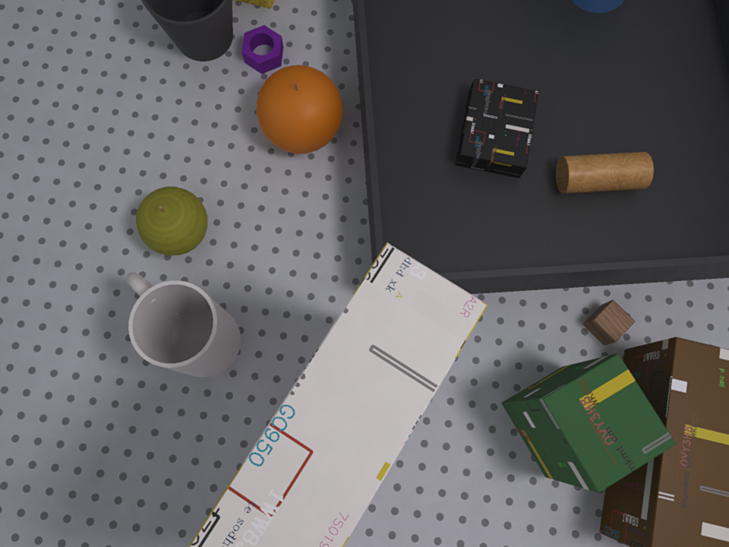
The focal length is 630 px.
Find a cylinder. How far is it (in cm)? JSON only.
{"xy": [604, 172], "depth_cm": 60.0}
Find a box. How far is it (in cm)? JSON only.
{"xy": [588, 423], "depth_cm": 46.1}
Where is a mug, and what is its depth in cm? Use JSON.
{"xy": [181, 327], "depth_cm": 58.8}
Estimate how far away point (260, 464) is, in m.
0.284
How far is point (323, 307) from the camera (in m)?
0.601
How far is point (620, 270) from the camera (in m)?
0.545
